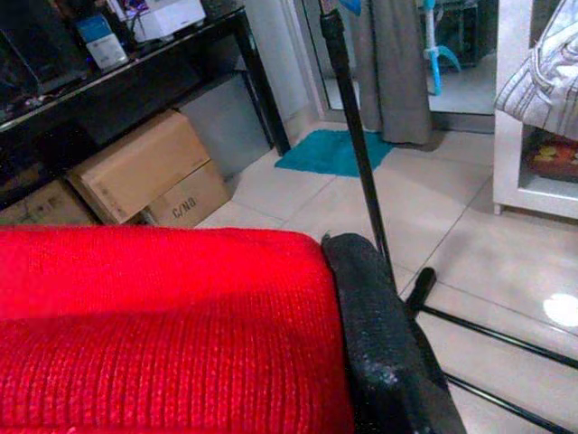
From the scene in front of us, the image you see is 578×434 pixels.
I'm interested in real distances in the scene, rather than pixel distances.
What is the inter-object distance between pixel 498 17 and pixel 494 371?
717 mm

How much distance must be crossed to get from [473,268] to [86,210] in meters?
1.387

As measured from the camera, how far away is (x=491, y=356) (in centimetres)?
74.0

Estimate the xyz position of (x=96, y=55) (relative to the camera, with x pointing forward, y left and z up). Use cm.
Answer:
(120.3, 65.0, 52.1)

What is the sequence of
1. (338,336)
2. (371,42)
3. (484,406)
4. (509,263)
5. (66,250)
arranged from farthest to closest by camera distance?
(371,42), (509,263), (484,406), (66,250), (338,336)

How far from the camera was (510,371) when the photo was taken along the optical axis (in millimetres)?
709

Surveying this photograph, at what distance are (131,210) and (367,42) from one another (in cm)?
98.0

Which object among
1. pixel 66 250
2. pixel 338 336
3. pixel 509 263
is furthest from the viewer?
pixel 509 263

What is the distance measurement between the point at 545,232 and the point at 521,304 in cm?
21.8

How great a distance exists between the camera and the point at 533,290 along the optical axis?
0.817 m

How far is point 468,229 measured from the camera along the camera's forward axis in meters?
0.985

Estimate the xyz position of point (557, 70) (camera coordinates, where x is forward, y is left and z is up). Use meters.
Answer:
(0.305, -0.224, 0.118)

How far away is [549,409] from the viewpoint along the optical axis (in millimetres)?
642

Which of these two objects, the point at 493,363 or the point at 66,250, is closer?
the point at 66,250

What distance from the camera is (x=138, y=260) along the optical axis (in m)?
0.075

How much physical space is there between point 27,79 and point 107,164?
323 millimetres

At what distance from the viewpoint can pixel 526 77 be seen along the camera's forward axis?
1.117 feet

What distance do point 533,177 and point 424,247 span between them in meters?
0.313

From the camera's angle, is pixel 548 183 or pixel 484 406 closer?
pixel 484 406

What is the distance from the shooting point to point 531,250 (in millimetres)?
882

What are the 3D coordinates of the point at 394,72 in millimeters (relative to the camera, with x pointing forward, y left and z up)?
(1142, -326, 438)

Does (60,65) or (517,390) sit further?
(60,65)

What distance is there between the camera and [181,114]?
141.1 centimetres
